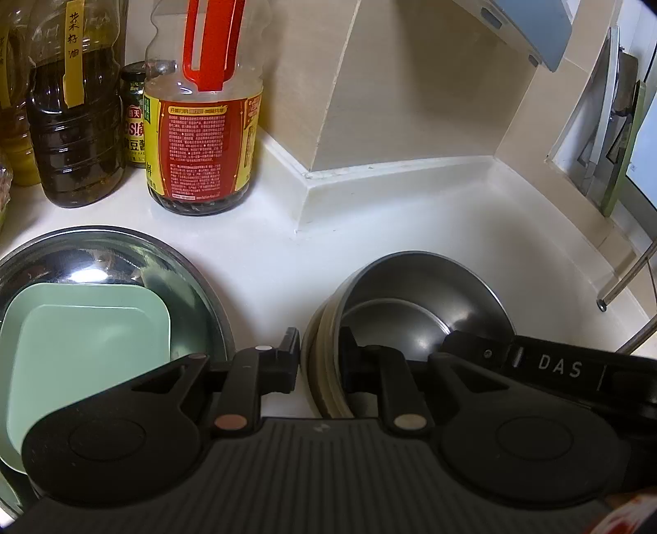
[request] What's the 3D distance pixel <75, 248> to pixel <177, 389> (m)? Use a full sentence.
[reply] The 3D distance between pixel <75, 248> and pixel <177, 389> comes to 0.177 meters.
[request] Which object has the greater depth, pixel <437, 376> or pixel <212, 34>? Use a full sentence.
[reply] Of pixel <437, 376> and pixel <212, 34>, the camera is farther from pixel <212, 34>.
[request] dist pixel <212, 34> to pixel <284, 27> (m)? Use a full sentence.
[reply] distance from pixel <212, 34> to pixel <284, 27> is roughly 0.105 meters
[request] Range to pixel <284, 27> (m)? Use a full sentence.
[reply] The distance from the camera to pixel <284, 27> is 0.232 meters.
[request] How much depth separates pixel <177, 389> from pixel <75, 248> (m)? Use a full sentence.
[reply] Along the viewing axis, pixel <75, 248> lies beyond pixel <177, 389> by 0.099 meters.
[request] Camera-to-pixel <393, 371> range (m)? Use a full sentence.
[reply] Pixel <393, 371> lies at roughly 0.085 meters from the camera.
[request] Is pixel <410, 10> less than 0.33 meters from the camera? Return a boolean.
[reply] True
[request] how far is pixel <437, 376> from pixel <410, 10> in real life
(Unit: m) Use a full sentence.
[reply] The distance separating pixel <410, 10> and pixel <437, 376> is roughly 0.271 meters.
